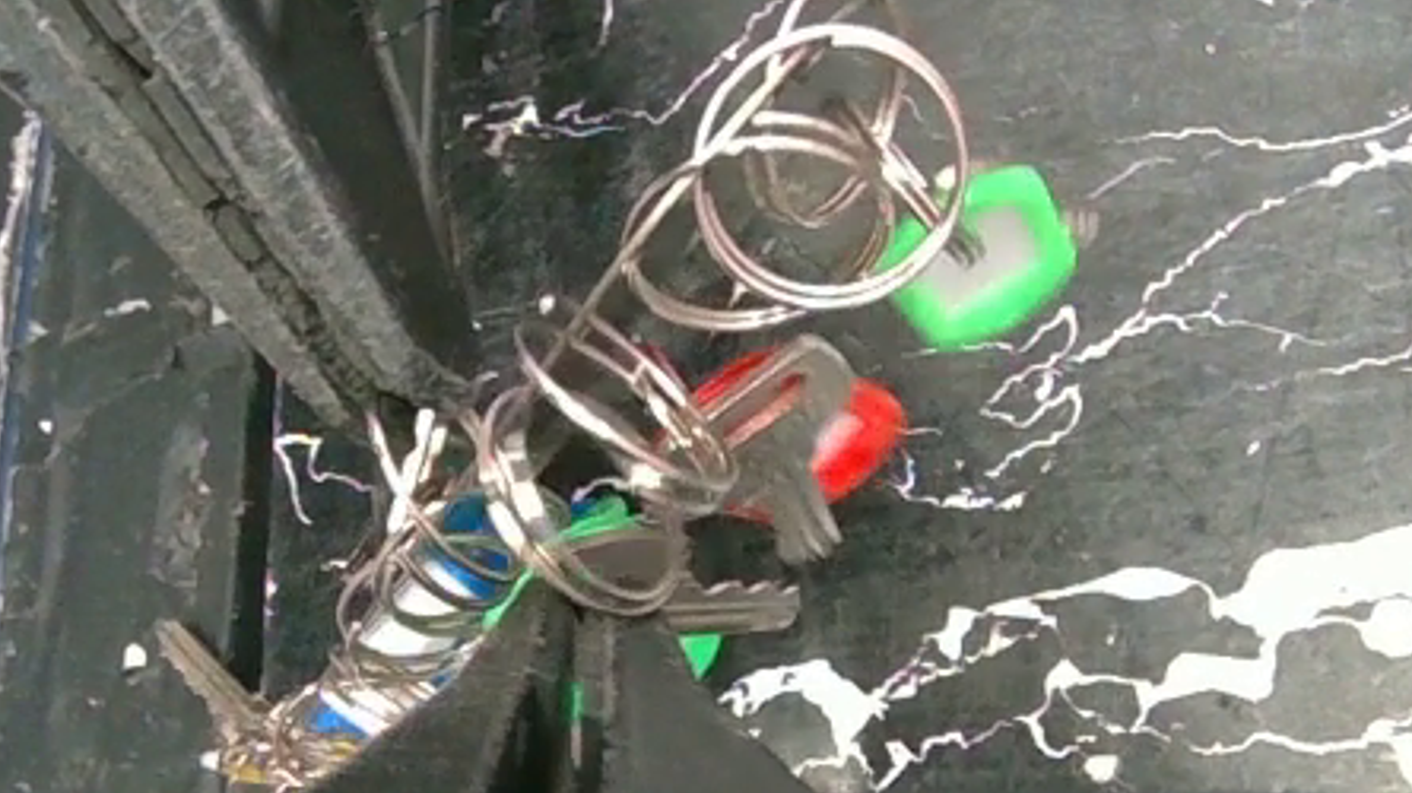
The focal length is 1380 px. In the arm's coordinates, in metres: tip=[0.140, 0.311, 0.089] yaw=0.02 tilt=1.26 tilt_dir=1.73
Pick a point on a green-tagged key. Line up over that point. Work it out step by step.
Green-tagged key: pixel (978, 293)
Where the gripper would land: (577, 604)
Offset right in the image: about 0.042 m
Offset up in the image: about 0.043 m
Image right, in the arm's axes = (cos(yaw), sin(yaw)) = (cos(0.02), sin(0.02)) = (1.000, 0.020)
Image up, in the arm's axes = (-sin(yaw), cos(yaw)) = (-0.020, 1.000)
Move = offset right * image right + offset up * image up = 0.042 * (1.000, 0.020) + 0.043 * (-0.020, 1.000) = (0.041, 0.044) m
New position = tip + move = (0.140, 0.311) + (0.041, 0.044) = (0.181, 0.355) m
Length of the move = sqrt(0.041^2 + 0.044^2) = 0.060 m
Lined up before moving (within 0.02 m)? 0.060 >= 0.02, so no
